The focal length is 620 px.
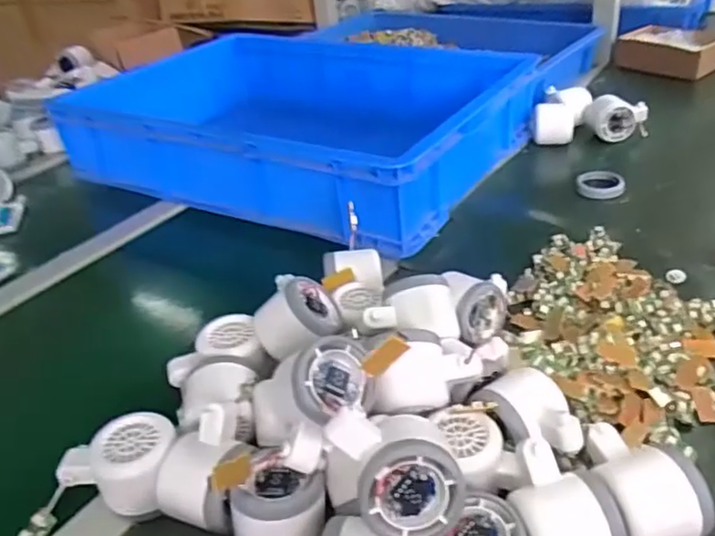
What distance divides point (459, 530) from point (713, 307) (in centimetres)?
34.8

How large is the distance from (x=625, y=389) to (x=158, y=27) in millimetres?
1200

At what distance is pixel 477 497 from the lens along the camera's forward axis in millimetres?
374

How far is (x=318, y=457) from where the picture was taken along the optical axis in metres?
0.398

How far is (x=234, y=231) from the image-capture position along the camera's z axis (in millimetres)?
883

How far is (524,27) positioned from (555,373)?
0.966 m

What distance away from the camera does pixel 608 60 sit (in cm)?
115.0

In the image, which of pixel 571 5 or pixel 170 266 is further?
pixel 571 5

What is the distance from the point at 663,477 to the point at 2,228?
0.825m

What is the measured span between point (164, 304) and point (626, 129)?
694mm

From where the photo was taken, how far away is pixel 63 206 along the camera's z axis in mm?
1088

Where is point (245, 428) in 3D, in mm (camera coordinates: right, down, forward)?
(-84, 121, 475)

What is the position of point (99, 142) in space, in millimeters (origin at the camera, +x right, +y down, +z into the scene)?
(-358, -175, 890)

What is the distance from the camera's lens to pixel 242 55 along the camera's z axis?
1.084m

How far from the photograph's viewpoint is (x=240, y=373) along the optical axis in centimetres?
48.6

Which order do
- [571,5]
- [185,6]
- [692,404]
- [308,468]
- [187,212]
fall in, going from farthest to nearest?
[185,6]
[571,5]
[187,212]
[692,404]
[308,468]

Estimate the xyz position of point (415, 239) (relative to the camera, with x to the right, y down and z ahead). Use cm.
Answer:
(6.4, -3.2, 68.6)

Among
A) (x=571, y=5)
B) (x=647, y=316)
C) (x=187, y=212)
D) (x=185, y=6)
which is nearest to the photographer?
(x=647, y=316)

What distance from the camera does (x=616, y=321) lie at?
535 mm

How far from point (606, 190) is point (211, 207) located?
0.507 metres

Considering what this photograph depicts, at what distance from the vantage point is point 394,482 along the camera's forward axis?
342 millimetres

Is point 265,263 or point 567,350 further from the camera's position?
point 265,263

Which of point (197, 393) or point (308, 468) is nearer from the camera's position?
point (308, 468)
